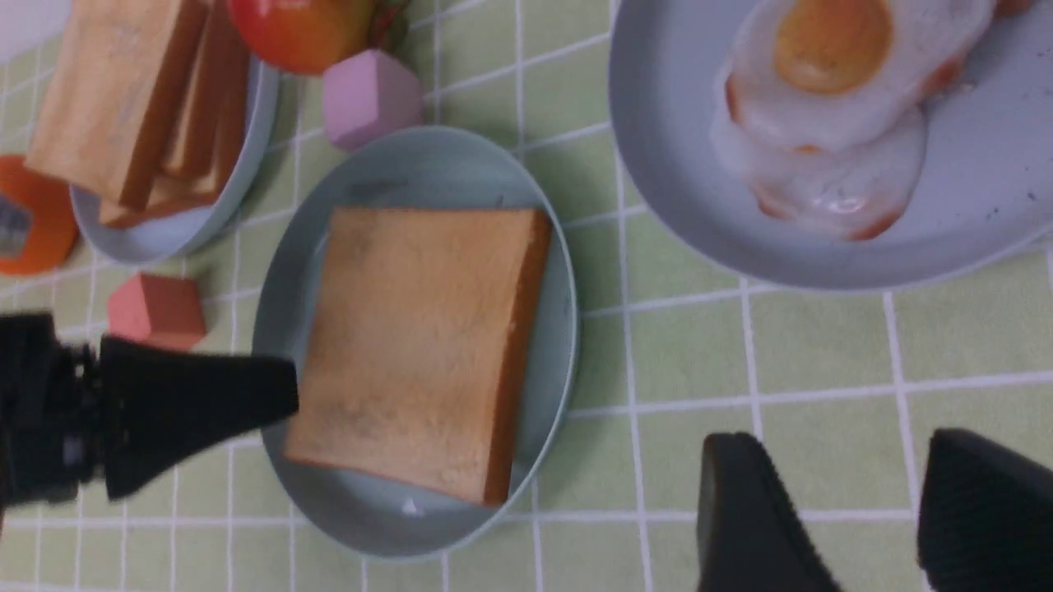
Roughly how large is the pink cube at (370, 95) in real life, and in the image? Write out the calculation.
Real size ≈ 5.0 cm
Opposite edges: (323, 114), (417, 78)
Apparent size = √((417 - 323)² + (114 - 78)²) = 101 px
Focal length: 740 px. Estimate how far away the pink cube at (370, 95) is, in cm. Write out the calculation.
Distance = focal length × real size / apparent size = 740 × 5.0 / 101 = 36.6 cm
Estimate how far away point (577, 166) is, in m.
0.328
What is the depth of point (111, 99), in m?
0.430
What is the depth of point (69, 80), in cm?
43.9
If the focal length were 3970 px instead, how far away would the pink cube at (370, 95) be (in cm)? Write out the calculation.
Distance = focal length × real size / apparent size = 3970 × 5.0 / 101 = 196.5 cm
